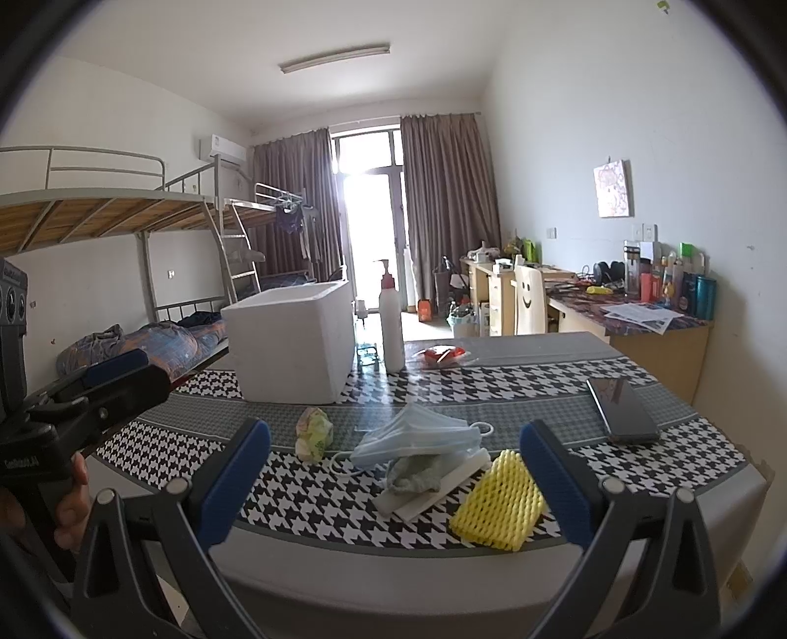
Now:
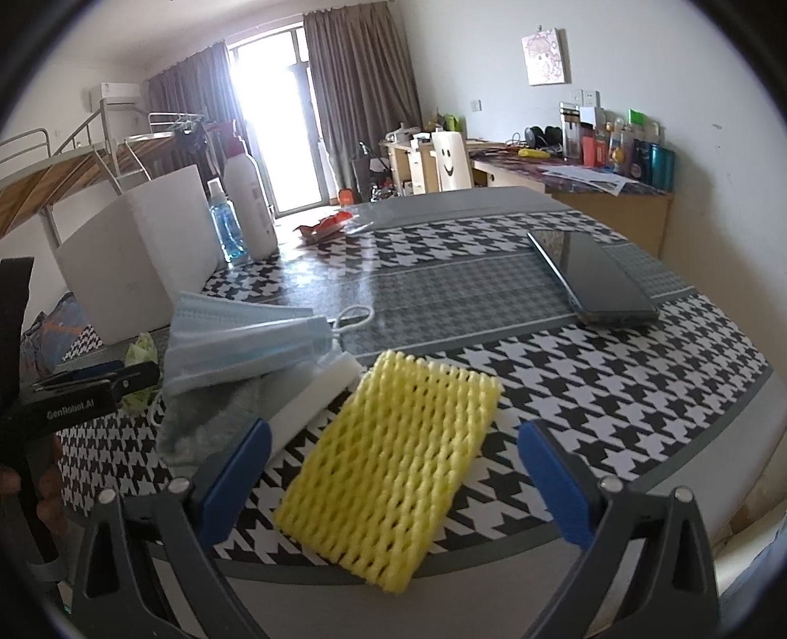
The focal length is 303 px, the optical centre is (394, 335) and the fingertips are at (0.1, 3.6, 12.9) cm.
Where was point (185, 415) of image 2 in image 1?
[404, 467]
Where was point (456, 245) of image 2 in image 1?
[538, 386]
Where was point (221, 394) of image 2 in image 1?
[420, 460]
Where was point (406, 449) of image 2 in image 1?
[517, 495]
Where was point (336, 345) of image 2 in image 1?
[478, 444]
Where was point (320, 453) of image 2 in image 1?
[476, 494]
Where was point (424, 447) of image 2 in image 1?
[525, 495]
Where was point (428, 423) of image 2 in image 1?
[526, 485]
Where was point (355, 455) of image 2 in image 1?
[493, 496]
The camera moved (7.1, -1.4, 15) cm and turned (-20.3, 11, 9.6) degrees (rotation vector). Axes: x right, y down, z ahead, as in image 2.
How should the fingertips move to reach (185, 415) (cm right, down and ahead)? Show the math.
Same point in image 1: (404, 467)
Lens distortion: too large to triangulate
Depth by eye ≈ 11.3 cm
Right of the camera ≈ -9.7 cm
Down from the camera ≈ 3.7 cm
From the fingertips = (right, down, depth) − fingertips = (-9.7, 3.7, 11.3) − (0.1, 3.6, 12.9) = (-9.8, 0.1, -1.6) cm
Between the fingers? no
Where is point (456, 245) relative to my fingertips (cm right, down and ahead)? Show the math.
Same point in image 1: (538, 386)
Lens distortion: too large to triangulate
Depth by eye ≈ 31.1 cm
Right of the camera ≈ 6.7 cm
Down from the camera ≈ -9.8 cm
From the fingertips = (right, down, depth) − fingertips = (6.7, -9.8, 31.1) − (0.1, 3.6, 12.9) = (6.6, -13.4, 18.2) cm
Between the fingers? no
